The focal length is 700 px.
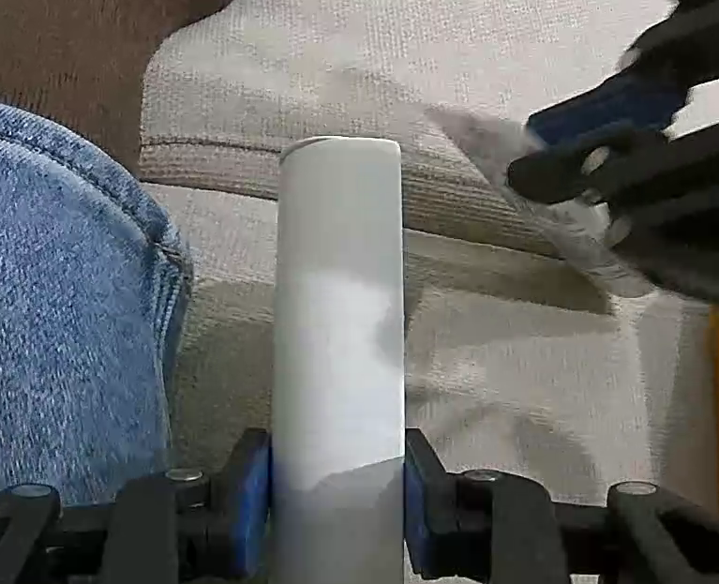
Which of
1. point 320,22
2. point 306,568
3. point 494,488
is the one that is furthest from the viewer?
point 320,22

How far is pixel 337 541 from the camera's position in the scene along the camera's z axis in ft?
0.415

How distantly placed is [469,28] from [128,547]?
0.966ft

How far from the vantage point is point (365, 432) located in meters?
0.131

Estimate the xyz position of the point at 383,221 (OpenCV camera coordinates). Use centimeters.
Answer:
(0.5, -1.4, 14.3)

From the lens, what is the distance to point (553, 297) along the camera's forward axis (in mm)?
267

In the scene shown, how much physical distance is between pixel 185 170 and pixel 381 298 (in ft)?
0.444

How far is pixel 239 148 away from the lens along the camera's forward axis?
0.839ft

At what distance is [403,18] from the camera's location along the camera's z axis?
30.6 cm

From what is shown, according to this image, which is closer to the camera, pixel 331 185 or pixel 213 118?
pixel 331 185

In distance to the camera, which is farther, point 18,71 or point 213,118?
point 213,118

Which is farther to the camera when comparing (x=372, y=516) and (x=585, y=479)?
(x=585, y=479)

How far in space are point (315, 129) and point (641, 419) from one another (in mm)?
172

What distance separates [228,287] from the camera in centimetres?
23.2

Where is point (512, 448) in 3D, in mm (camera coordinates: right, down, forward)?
(54, 55, 238)

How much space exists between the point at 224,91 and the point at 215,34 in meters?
0.032

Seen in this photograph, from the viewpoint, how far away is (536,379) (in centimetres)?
25.1

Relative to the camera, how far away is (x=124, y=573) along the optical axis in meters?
0.074

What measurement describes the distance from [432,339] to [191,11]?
166 millimetres

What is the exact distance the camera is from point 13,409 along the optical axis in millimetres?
119

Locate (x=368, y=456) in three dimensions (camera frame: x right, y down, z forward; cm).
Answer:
(0.2, 3.1, 13.1)

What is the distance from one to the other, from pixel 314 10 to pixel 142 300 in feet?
0.594

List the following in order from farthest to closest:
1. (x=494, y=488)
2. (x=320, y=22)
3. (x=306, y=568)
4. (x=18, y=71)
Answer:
1. (x=320, y=22)
2. (x=18, y=71)
3. (x=306, y=568)
4. (x=494, y=488)
